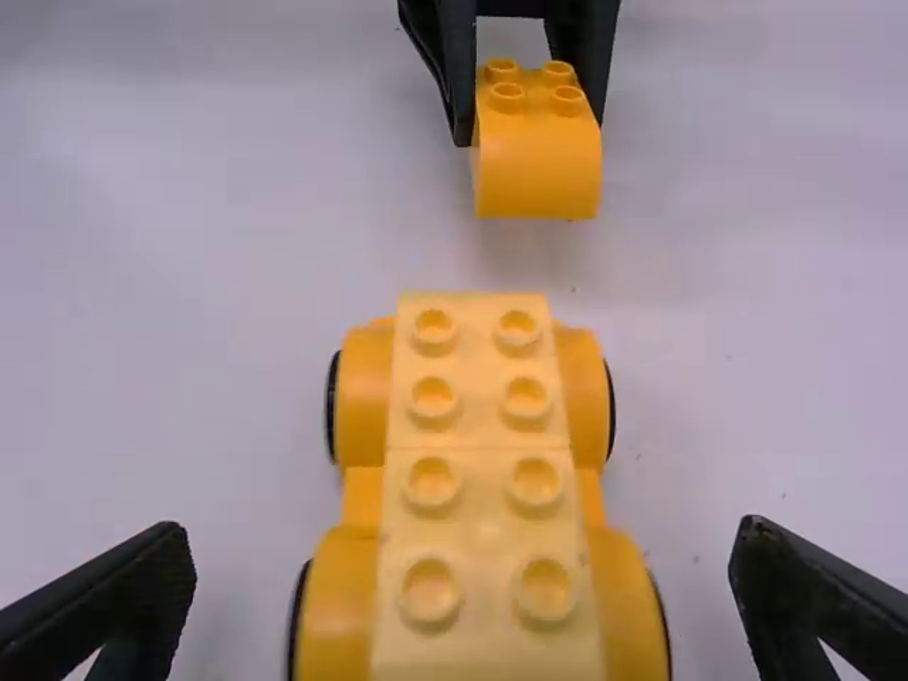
Q: If the hand keeps moving straight where it points, how far until the fingertips are level with the held block near (535, 165)?
A: 328mm
B: 78mm
C: 160mm
D: 38mm
A: B
Q: does the tool need to go right to center on the held block near (535, 165)
A: Yes
B: No
A: A
Q: How far do you have to raise or lower the gripper, in its own frame, to point straight at the held block near (535, 165)?
A: up: 52mm
B: down: 52mm
A: A
